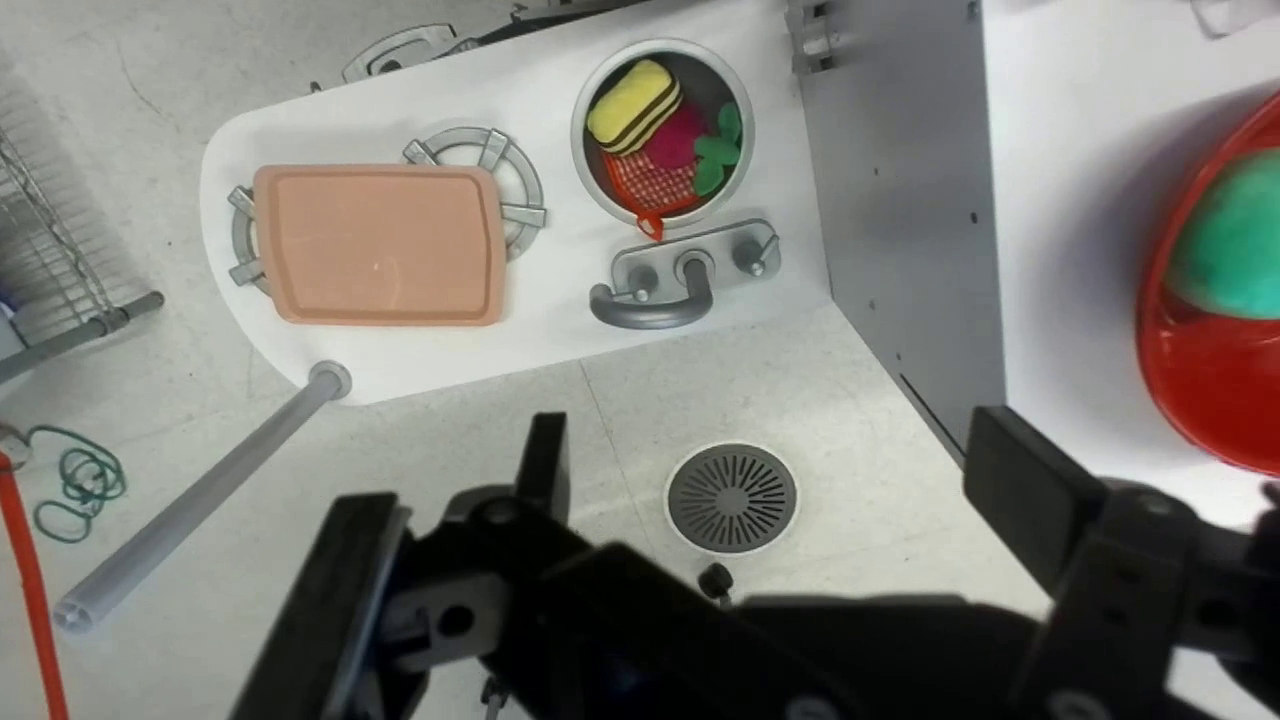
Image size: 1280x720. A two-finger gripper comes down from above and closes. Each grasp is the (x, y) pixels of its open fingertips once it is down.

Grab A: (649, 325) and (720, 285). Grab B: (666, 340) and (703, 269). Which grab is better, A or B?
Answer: B

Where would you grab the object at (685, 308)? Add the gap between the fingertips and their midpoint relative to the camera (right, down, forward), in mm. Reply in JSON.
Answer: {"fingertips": [[659, 281], [663, 332]], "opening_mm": 43, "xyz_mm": [19, -42, 589]}

